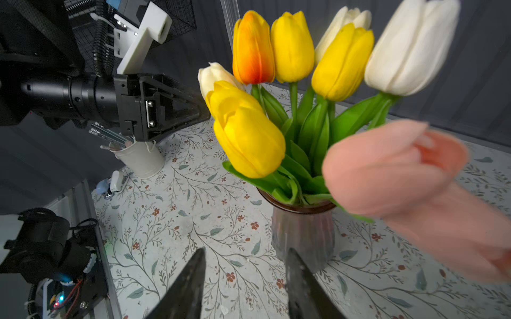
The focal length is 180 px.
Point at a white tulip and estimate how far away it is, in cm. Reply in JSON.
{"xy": [408, 55], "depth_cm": 9.1}
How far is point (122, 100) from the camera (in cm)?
18.7
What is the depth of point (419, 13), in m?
0.087
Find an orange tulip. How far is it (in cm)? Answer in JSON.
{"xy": [252, 51], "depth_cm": 12.4}
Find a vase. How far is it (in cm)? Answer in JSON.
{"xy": [302, 225], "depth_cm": 21.0}
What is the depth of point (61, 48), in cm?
17.9
